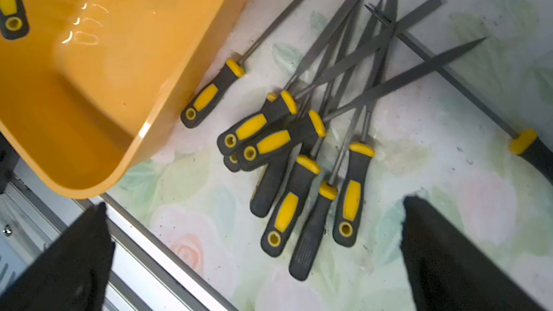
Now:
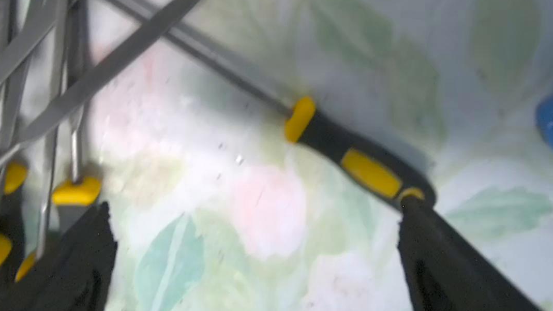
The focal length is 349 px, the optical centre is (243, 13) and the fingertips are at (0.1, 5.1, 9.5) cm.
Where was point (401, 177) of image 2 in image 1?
out of view
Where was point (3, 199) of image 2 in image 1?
[320, 140]
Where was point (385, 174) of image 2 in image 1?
out of view
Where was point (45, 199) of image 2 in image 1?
[342, 149]
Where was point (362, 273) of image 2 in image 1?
out of view
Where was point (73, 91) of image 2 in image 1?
[375, 90]
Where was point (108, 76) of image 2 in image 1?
[398, 86]
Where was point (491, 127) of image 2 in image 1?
out of view
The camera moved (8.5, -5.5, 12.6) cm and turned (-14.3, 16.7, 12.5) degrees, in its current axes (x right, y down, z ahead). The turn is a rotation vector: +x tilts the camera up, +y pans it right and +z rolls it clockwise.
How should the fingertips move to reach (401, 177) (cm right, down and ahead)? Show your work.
In image 1: out of view, so can't triangulate
Depth by eye ≈ 12.7 cm
Right of the camera ≈ 5.7 cm
Down from the camera ≈ 5.6 cm
Offset = (right, down, depth) - fingertips = (5.7, 5.6, 12.7) - (0.1, 5.1, 9.5) = (5.6, 0.5, 3.2) cm
Would closing now pinch that exact spot? no
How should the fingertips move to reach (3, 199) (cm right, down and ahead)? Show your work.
In image 1: (320, 140)
Lens distortion: small
Without the rotation = (320, 140) rotated by (14.3, -16.7, -12.5) degrees = (230, 39)
Parallax in x = 230 - 3 = 227 px
Pixels from centre = 230 - 243 = -13 px
Depth = (focal length · move right - pixels from centre · move ahead) / parallax = (349 · 8.5 - (-13) · 12.6) / 227 = (2966.5 - (-163.8)) / 227 = 3130.3 / 227 = 13.8 cm
Right of the camera ≈ -9.5 cm
Down from the camera ≈ 6.9 cm
Offset = (right, down, depth) - fingertips = (-9.5, 6.9, 13.8) - (0.1, 5.1, 9.5) = (-9.6, 1.8, 4.3) cm
Would closing now pinch that exact spot? no
